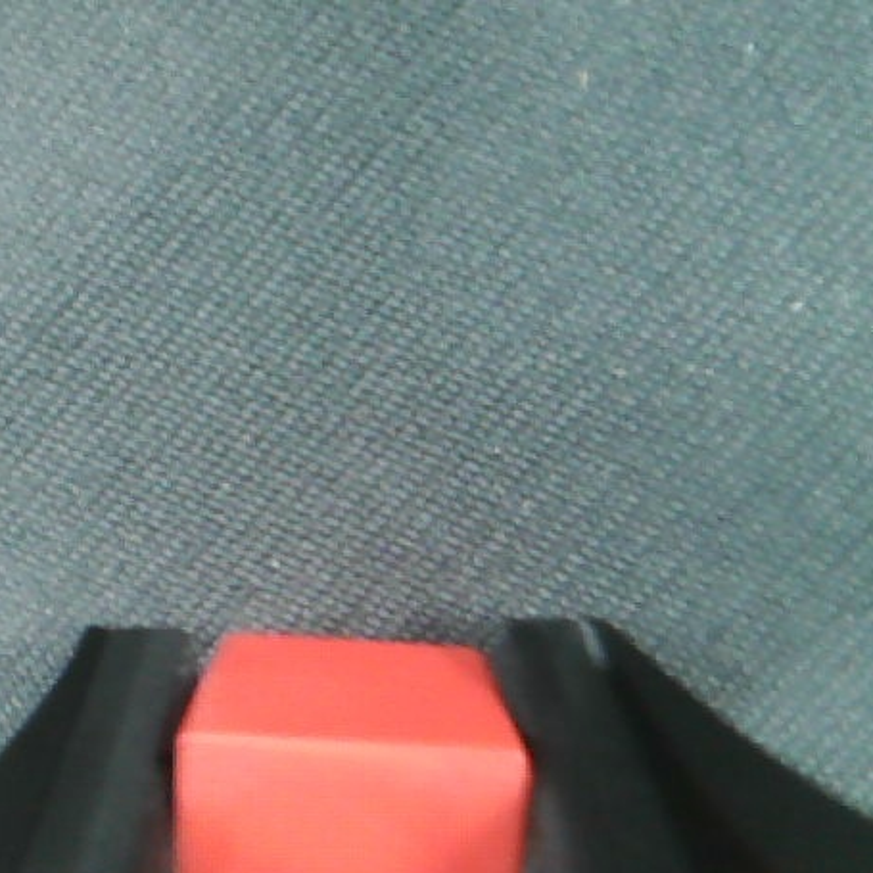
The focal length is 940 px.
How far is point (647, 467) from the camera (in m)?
0.116
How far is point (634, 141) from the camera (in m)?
0.115
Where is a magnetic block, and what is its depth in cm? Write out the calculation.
Location: (353, 772)
Opposite edges: (175, 778), (532, 778)
Span in pixels = 532 - 175 = 357 px
Actual span ≈ 3.3 cm
Depth = focal length * actual span / span in pixels = 940 * 3.3 / 357 = 8.7 cm
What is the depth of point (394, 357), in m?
0.117
